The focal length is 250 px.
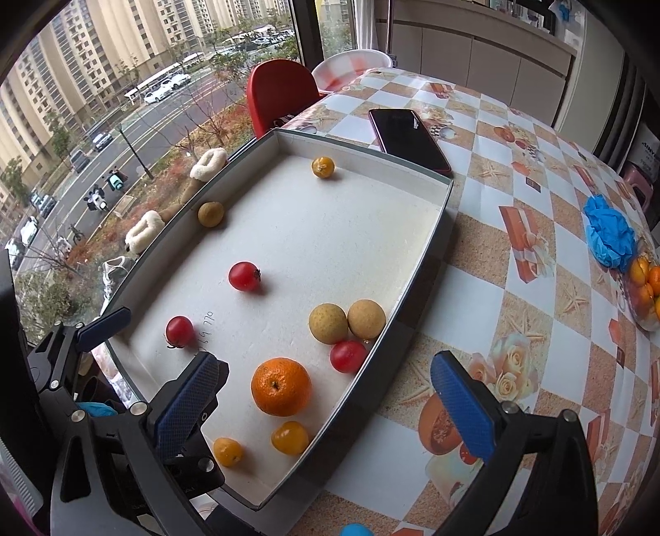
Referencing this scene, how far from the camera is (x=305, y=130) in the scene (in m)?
0.305

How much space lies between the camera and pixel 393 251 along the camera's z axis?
20.2 centimetres

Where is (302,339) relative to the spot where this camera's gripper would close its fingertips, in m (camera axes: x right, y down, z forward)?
(-0.016, 0.004, 0.046)

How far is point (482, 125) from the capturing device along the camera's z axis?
0.981 ft

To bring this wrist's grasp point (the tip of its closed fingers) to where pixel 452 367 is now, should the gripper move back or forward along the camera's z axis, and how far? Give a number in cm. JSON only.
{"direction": "back", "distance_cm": 4.4}

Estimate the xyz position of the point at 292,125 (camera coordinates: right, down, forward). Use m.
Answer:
(-0.045, -0.224, 0.313)

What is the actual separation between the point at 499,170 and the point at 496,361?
0.241 meters

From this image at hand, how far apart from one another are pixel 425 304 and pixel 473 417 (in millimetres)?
126

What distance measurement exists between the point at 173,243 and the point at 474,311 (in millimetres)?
274

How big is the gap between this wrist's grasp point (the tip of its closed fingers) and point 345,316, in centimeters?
3.8

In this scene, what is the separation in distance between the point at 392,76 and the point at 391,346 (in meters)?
0.557

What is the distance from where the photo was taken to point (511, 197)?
22.1cm

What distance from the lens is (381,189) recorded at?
237mm

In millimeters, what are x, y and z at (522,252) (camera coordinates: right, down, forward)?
(192, -28, 189)

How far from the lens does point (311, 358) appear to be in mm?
169

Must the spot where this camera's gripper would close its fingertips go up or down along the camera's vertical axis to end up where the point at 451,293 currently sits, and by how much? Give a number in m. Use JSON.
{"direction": "up", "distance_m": 0.027}

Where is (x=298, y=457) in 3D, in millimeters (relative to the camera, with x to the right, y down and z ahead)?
(-17, 116, 138)

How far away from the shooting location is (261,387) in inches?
5.28

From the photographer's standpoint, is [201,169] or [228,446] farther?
[201,169]

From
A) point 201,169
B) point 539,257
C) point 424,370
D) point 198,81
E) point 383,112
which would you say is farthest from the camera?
point 198,81

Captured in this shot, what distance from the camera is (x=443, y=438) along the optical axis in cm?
13.5

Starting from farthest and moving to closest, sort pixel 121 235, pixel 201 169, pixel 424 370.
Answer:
pixel 121 235, pixel 201 169, pixel 424 370

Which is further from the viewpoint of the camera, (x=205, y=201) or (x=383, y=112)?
(x=383, y=112)

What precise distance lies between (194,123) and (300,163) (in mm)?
2452

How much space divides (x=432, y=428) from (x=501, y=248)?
0.169 meters

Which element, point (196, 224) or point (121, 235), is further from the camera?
point (121, 235)

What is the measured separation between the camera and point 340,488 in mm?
127
